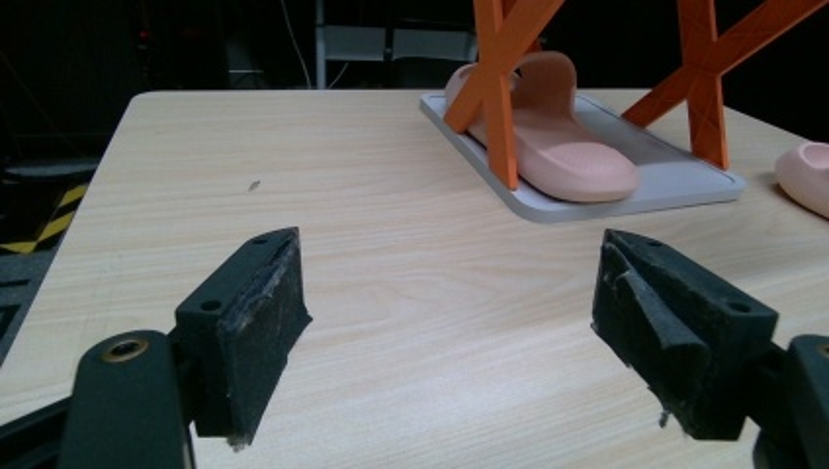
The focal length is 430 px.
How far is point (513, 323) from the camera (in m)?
0.24
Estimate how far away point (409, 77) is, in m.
1.26
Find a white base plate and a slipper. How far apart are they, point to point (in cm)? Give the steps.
White base plate: at (681, 180), depth ≈ 38.2 cm
Slipper: at (802, 167), depth ≈ 38.4 cm
Offset in the image plane ≈ 11.3 cm
Depth offset = 38.4 − 38.2 = 0.2 cm
Total distance = √(offset in the image plane² + depth offset²) = √(11.3² + 0.2²) = 11.3 cm
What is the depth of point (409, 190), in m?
0.34
